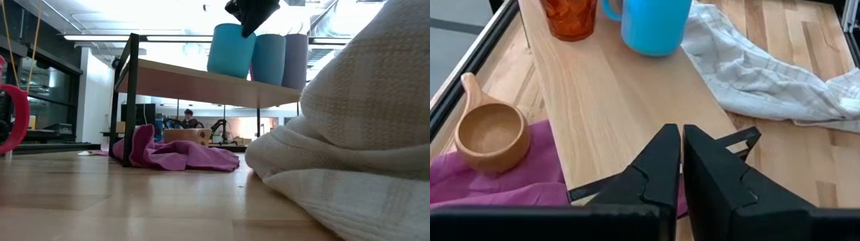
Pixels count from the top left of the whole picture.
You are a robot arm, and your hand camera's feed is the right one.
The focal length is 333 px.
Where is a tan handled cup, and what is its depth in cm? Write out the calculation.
Location: (489, 137)
Endpoints: (461, 120), (527, 128)
Size in pixels = √((527 - 461)² + (128 - 120)²) = 66 px
Actual size ≈ 9.1 cm
Depth = focal length · actual size / size in pixels = 333 · 9.1 / 66 = 45.9 cm
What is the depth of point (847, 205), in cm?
48.1
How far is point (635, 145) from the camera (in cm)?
34.2
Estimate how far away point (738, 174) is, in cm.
7.0
